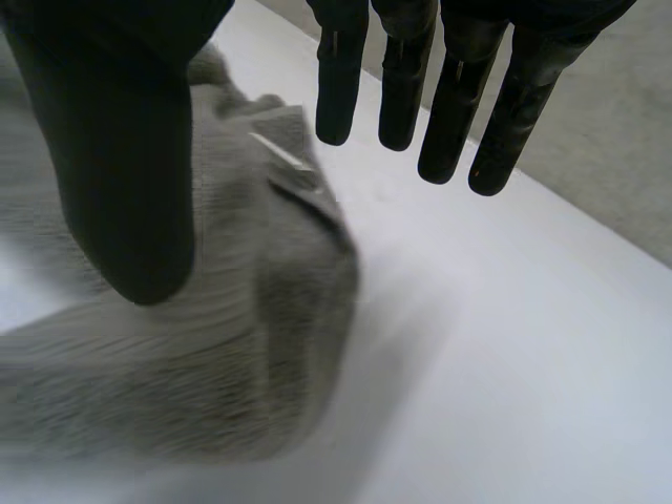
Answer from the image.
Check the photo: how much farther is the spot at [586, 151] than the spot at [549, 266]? 13.7 cm
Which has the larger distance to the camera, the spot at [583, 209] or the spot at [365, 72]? The spot at [365, 72]
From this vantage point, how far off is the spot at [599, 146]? 55.1 cm
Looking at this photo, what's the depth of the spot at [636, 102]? 51.3 cm
